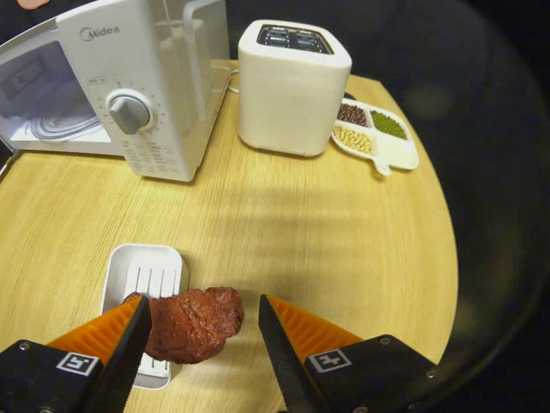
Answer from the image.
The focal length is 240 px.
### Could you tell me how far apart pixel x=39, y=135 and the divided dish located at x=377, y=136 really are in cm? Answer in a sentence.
The divided dish located at x=377, y=136 lies at a distance from pixel x=39, y=135 of about 58.6 centimeters.

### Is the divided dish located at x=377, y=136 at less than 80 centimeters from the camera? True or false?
True

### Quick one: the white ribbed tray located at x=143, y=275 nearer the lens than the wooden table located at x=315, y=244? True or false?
True

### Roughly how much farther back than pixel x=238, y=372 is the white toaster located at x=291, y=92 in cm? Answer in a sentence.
Along the optical axis, the white toaster located at x=291, y=92 is offset behind pixel x=238, y=372 by 4.7 centimeters.

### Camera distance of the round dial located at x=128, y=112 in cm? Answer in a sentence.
From the look of it, the round dial located at x=128, y=112 is 16.5 centimeters from the camera.

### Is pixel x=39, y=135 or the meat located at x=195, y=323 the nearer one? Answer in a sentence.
Of pixel x=39, y=135 and the meat located at x=195, y=323, the shallower in depth is the meat located at x=195, y=323.

